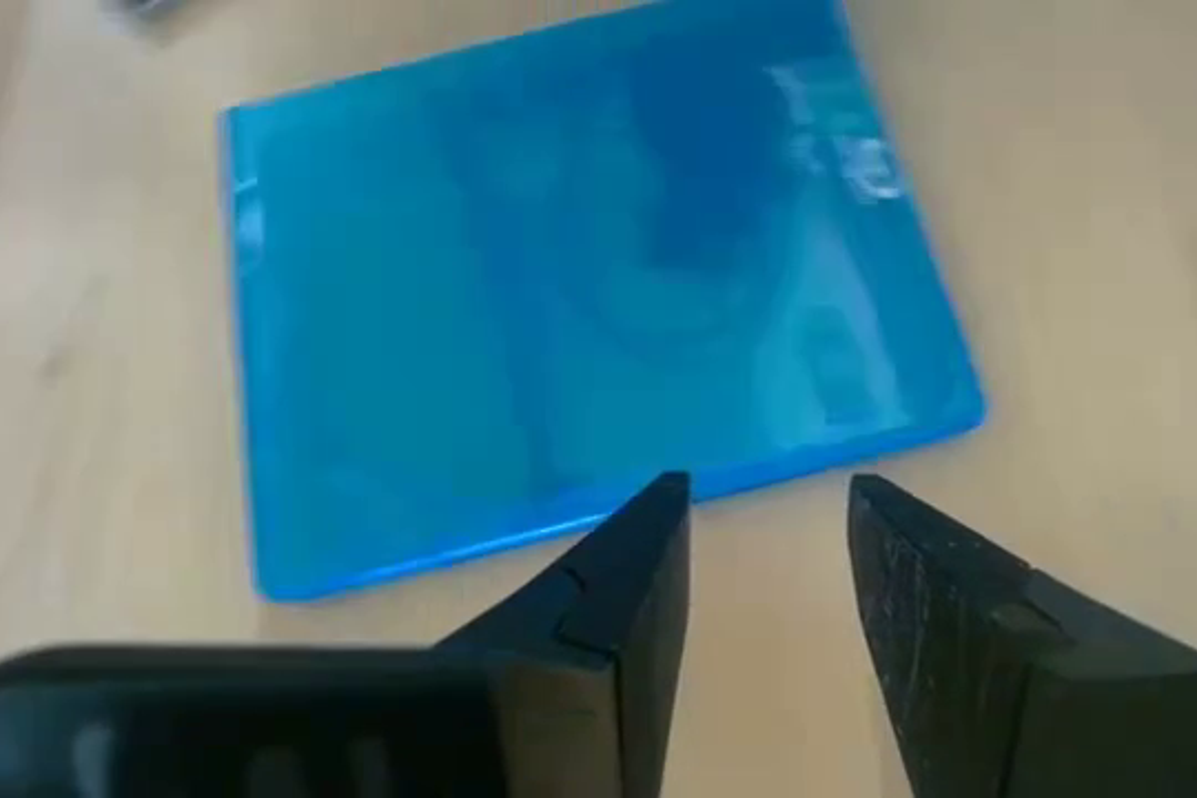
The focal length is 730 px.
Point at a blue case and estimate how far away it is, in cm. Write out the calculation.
Pixel: (584, 269)
Edges: (242, 360), (906, 192)
Size in pixels = √((906 - 242)² + (360 - 192)²) = 685 px
True size ≈ 16.5 cm
Distance = focal length · true size / size in pixels = 730 · 16.5 / 685 = 17.6 cm
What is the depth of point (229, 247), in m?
0.191
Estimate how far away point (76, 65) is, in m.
0.211
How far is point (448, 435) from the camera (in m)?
0.161
